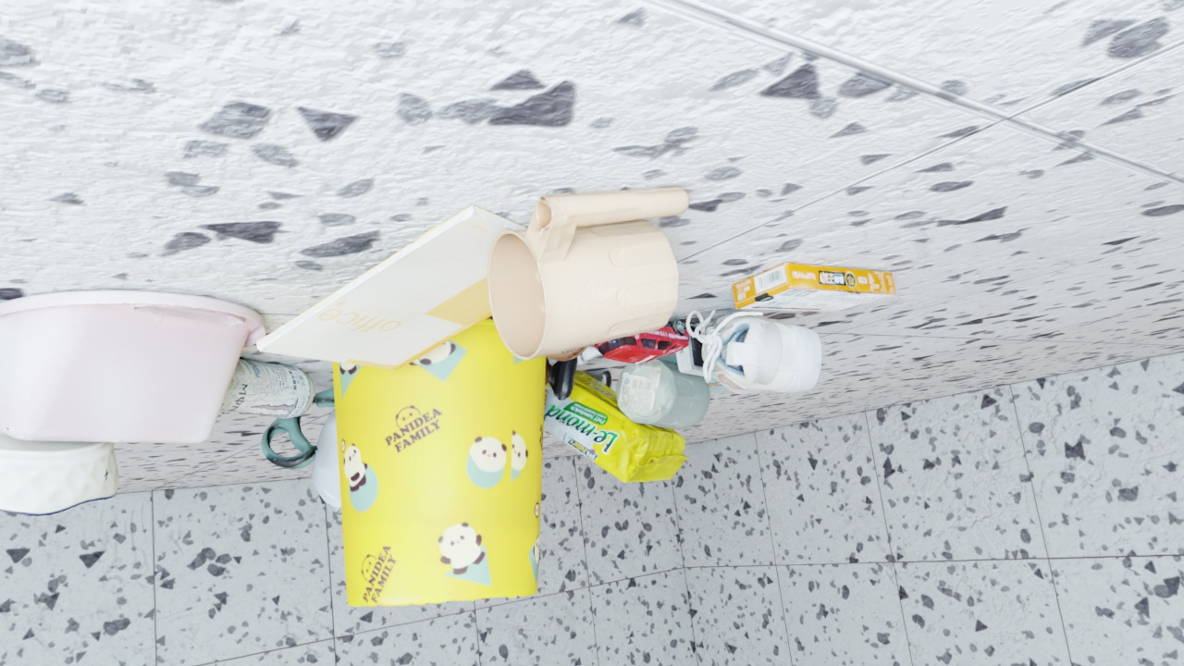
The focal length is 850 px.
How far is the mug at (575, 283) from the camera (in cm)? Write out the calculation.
Edges: (487, 273), (678, 273)
Actual size: about 12.5 cm
Size in pixels = 678 - 487 = 191 px
Distance from the camera = focal length * actual size / size in pixels = 850 * 12.5 / 191 = 55.6 cm
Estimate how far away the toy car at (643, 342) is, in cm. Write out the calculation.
Edges: (602, 357), (685, 331)
Actual size: about 9.4 cm
Size in pixels = sqrt((685 - 602)^2 + (357 - 331)^2) = 87 px
Distance from the camera = focal length * actual size / size in pixels = 850 * 9.4 / 87 = 91.8 cm
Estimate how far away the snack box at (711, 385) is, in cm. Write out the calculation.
Edges: (665, 356), (724, 395)
Actual size: about 10.0 cm
Size in pixels = sqrt((724 - 665)^2 + (395 - 356)^2) = 71 px
Distance from the camera = focal length * actual size / size in pixels = 850 * 10.0 / 71 = 119.7 cm
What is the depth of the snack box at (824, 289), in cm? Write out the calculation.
Edges: (732, 285), (896, 288)
Actual size: about 16.0 cm
Size in pixels = sqrt((896 - 732)^2 + (288 - 285)^2) = 164 px
Distance from the camera = focal length * actual size / size in pixels = 850 * 16.0 / 164 = 82.9 cm
